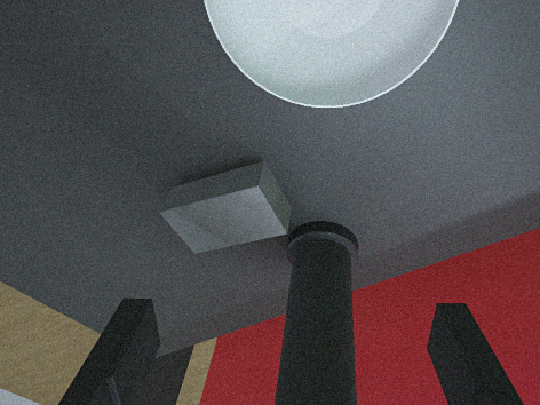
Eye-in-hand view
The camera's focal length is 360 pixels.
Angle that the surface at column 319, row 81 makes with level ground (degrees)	55
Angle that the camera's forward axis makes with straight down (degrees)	44
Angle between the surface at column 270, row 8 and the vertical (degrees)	57
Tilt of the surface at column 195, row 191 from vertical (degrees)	0
